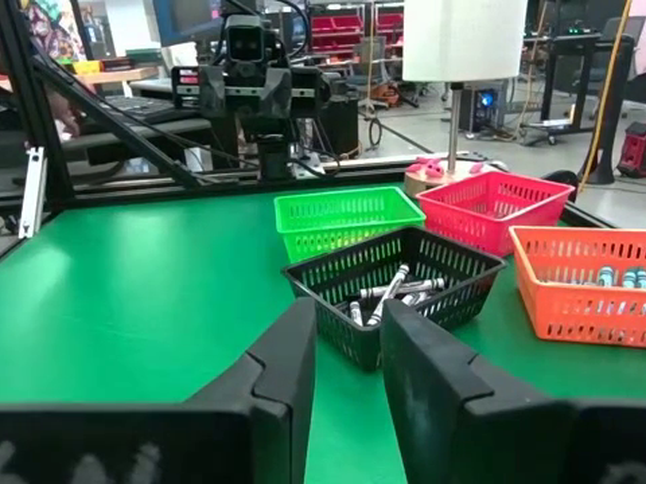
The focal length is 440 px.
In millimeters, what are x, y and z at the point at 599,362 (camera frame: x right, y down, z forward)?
(218, 95, 351)

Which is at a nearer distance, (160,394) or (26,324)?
(160,394)

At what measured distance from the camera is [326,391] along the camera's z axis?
1.105ft

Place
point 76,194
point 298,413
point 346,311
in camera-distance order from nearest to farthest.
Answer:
point 298,413, point 346,311, point 76,194

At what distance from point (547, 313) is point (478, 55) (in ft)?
1.227

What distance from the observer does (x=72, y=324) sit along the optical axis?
1.450 feet

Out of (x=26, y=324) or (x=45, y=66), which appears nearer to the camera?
(x=26, y=324)

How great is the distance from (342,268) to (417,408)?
1.159 feet

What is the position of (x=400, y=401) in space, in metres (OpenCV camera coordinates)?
(0.015, 0.032, 0.087)

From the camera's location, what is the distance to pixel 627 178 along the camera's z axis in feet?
9.227

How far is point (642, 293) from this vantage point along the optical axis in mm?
340

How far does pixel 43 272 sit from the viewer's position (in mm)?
547

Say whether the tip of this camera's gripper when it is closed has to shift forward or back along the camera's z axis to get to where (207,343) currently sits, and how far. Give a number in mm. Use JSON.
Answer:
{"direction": "forward", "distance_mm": 299}

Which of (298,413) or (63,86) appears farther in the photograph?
(63,86)

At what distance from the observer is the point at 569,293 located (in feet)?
1.169

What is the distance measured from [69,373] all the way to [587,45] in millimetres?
3938

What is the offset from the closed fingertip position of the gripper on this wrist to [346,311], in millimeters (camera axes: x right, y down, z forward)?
(16, 47, 310)

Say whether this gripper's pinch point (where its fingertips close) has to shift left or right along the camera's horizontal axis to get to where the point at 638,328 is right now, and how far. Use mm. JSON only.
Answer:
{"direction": "right", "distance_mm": 245}

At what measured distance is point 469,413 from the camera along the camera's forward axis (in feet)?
0.197

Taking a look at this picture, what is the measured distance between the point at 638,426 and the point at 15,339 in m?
0.517

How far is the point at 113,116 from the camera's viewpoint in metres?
0.717

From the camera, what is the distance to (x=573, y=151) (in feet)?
10.129

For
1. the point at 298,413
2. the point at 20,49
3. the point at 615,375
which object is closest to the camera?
the point at 298,413

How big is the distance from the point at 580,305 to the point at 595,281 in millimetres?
120

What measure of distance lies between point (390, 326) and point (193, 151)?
814mm

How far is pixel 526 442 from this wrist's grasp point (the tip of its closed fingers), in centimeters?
6.4

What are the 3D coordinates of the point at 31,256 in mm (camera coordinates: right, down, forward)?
(-412, 20, 594)
